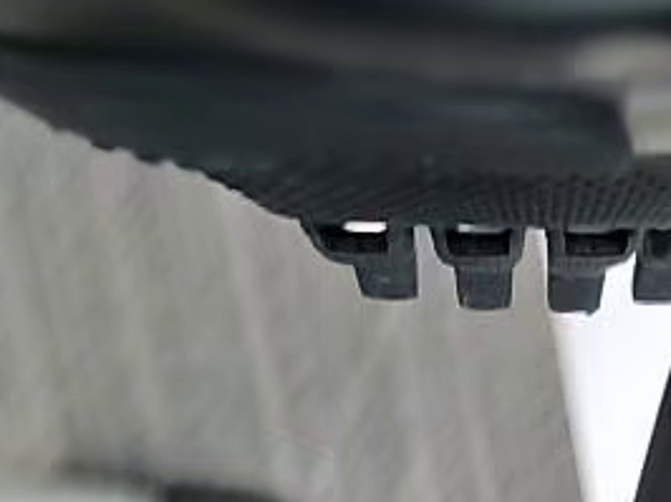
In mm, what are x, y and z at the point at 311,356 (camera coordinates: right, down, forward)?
(-20, 84, 635)

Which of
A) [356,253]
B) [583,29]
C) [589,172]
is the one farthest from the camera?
[356,253]

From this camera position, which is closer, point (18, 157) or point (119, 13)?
point (119, 13)

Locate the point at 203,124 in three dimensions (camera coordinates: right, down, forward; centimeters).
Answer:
(-1.0, -0.9, 6.8)

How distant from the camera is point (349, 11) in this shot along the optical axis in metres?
0.053

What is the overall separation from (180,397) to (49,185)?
0.166m

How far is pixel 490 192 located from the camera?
3.17 inches

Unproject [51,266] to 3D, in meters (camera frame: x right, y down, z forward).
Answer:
(-0.189, 0.016, 0.599)

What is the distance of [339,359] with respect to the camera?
0.639 m

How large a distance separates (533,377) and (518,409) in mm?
34

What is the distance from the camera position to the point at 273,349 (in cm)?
62.8

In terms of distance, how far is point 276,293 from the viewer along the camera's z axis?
2.075 feet

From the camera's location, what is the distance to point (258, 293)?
0.629 meters

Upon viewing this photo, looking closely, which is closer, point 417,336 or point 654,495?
point 654,495

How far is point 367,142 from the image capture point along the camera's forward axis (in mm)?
68

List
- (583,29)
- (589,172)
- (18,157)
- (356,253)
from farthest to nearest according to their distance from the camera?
1. (18,157)
2. (356,253)
3. (589,172)
4. (583,29)

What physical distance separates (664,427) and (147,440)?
1.897ft

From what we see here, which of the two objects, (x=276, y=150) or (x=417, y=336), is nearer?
(x=276, y=150)

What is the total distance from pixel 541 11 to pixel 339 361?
0.599 m

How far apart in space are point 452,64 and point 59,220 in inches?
22.99

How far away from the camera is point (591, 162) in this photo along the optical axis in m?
0.067

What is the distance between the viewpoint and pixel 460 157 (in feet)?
0.228

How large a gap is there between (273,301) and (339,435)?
11.9cm
